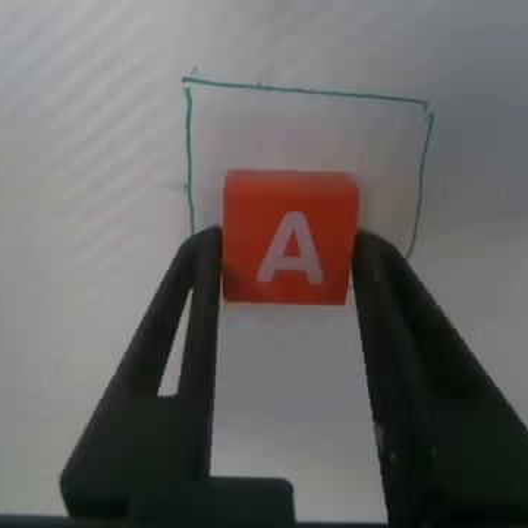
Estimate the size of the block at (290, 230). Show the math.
Real size: about 3.1 cm
Endpoints: (288, 302), (292, 170)
Size in pixels = sqrt((292 - 288)^2 + (302 - 170)^2) = 132 px
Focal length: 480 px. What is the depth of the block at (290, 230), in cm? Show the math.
Distance = focal length * real size / size in pixels = 480 * 3.1 / 132 = 11.3 cm
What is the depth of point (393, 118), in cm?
11.0
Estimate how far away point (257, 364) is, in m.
0.142
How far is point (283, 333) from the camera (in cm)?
13.7
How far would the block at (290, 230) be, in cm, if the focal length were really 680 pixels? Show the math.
Distance = focal length * real size / size in pixels = 680 * 3.1 / 132 = 16.0 cm
